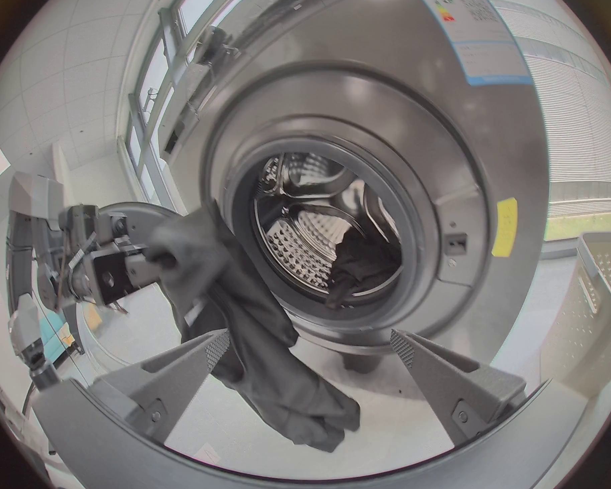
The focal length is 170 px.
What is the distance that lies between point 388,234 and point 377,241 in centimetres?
3.6

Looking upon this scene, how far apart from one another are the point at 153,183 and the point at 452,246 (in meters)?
2.992

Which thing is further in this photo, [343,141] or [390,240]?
[390,240]

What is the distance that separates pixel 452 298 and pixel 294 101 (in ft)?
0.912

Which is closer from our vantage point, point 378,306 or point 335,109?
point 335,109

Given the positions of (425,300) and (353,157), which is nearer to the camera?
(353,157)

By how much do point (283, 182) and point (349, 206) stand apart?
0.240 meters

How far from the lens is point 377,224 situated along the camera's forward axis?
44.8cm

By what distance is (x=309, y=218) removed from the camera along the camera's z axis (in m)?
0.587

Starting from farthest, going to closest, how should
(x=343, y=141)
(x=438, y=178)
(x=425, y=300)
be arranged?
(x=425, y=300) → (x=343, y=141) → (x=438, y=178)

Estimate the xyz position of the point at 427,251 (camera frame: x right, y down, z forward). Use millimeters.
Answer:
(123, 7, 154)

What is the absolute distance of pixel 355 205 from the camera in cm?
45.5

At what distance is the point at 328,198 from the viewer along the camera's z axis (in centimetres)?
48.8

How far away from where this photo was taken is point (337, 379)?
0.430 metres

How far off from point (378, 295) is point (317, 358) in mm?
277

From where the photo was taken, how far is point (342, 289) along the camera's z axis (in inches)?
14.02

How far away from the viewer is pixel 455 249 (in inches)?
5.43

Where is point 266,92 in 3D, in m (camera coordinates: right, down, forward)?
(-0.043, -0.170, 0.152)

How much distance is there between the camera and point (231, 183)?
24.4cm

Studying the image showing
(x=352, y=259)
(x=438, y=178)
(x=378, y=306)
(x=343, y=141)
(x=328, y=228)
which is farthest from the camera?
(x=328, y=228)

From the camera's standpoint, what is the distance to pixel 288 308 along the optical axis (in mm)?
347

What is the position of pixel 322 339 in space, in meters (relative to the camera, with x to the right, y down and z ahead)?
(0.037, 0.204, 0.346)

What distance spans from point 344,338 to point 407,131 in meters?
0.337
